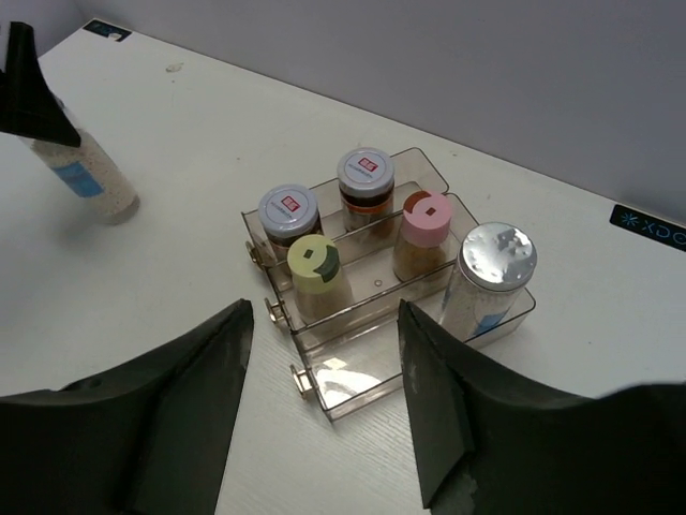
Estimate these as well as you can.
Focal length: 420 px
**Question:** Check whether the distance from the camera to the spot at pixel (241, 81) exceeds 1 m.
**Answer:** No

**Question:** What's the range from the camera to the spot at pixel (68, 75)?
**Answer:** 0.741 m

**Question:** Judge whether the spot at pixel (394, 487) lies more than 0.5 m away from the camera.
**Answer:** No

**Question:** Checking: how far is the spot at pixel (651, 101) from my camera right now?
**Answer:** 0.412 m

